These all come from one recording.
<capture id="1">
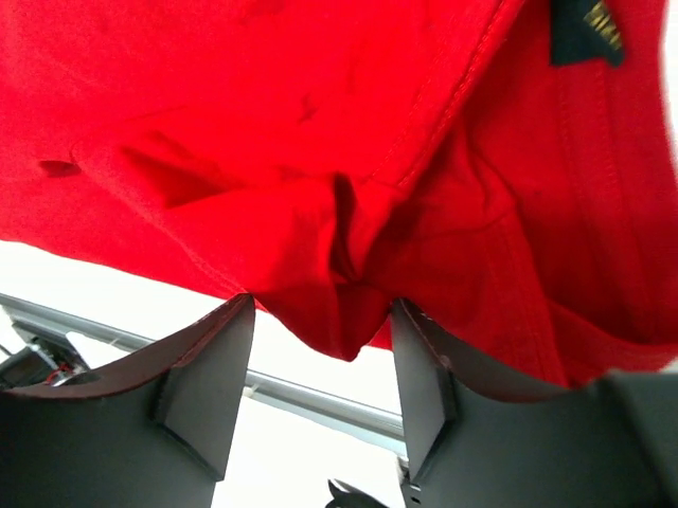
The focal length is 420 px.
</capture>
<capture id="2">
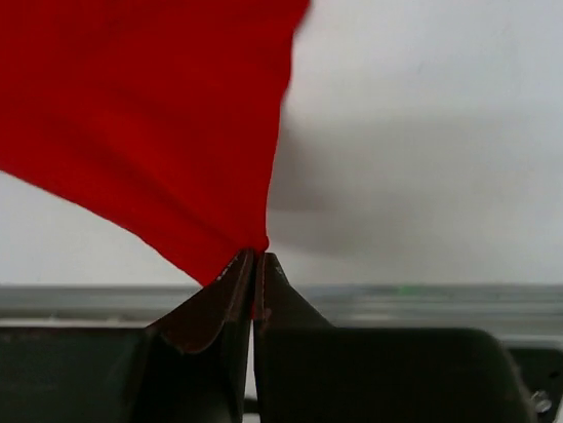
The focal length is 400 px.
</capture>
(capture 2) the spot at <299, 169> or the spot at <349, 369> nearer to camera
The spot at <349, 369>
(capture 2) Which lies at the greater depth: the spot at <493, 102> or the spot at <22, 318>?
The spot at <22, 318>
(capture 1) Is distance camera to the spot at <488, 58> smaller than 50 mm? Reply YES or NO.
NO
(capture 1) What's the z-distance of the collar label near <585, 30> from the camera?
89 mm
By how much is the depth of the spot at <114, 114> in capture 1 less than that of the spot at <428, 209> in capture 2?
57 mm
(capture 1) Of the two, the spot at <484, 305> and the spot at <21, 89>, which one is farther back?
The spot at <21, 89>
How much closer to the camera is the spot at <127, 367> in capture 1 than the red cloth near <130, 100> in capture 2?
141 mm
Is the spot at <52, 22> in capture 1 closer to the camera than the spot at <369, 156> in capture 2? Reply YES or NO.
YES
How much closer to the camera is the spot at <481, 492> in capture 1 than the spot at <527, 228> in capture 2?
171 mm
